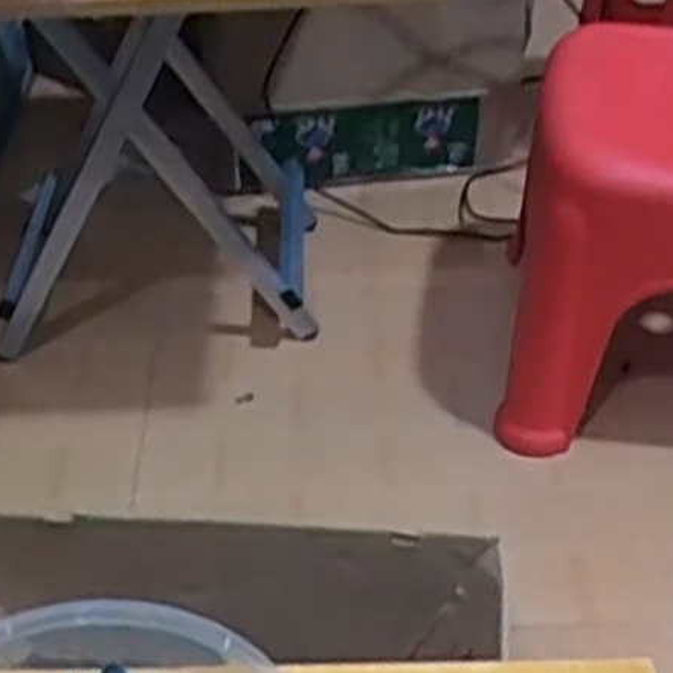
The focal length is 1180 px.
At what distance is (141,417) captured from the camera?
121.4 centimetres

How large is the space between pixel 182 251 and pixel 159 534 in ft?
2.291

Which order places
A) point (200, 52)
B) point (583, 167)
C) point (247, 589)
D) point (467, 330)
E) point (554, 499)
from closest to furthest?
point (247, 589), point (583, 167), point (554, 499), point (467, 330), point (200, 52)

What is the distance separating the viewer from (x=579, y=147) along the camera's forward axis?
1034 millimetres

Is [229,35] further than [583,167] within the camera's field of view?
Yes

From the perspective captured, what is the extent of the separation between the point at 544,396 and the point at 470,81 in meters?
0.529

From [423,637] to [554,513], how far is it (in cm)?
30.8

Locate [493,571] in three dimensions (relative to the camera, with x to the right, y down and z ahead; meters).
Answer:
(0.107, 0.160, 0.821)

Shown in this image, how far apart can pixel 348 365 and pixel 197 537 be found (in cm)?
51.0

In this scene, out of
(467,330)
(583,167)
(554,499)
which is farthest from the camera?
(467,330)

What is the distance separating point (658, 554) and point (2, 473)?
63.7 centimetres

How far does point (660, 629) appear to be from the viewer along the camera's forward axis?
3.384 feet

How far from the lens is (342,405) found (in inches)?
51.17

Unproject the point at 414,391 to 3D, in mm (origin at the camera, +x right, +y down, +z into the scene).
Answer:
(87, 61, 1342)

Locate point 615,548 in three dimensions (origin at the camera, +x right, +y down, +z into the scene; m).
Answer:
(0.257, 0.195, 1.110)

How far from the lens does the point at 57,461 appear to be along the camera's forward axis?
117.3 cm

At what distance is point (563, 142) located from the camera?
40.87 inches

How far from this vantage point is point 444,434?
4.132ft

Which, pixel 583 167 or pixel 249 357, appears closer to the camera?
pixel 583 167

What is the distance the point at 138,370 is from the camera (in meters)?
1.317

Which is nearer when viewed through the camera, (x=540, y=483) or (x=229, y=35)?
(x=540, y=483)

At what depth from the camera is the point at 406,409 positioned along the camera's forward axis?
1314 millimetres

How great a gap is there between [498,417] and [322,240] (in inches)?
15.06
